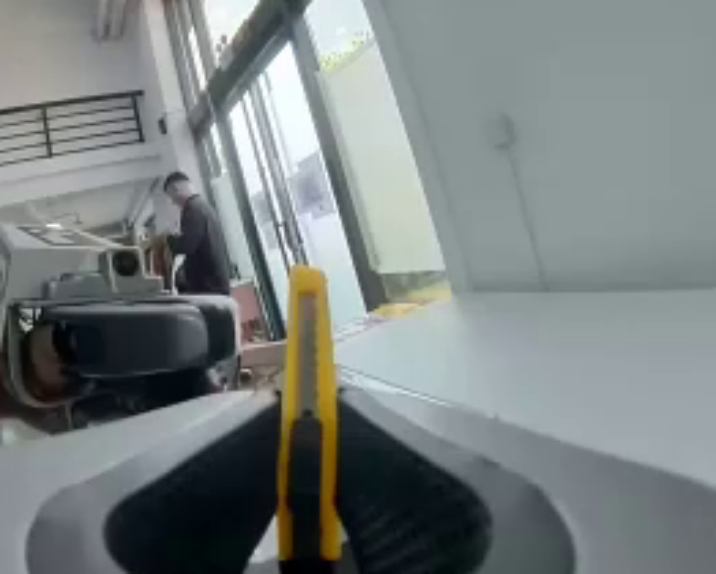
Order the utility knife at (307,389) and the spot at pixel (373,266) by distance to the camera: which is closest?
utility knife at (307,389)
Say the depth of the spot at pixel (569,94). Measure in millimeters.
1030
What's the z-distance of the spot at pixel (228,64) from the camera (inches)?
131.4
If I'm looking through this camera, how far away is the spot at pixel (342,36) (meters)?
2.206
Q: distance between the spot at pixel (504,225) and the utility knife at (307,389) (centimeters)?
140.1
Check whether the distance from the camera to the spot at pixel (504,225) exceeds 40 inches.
yes
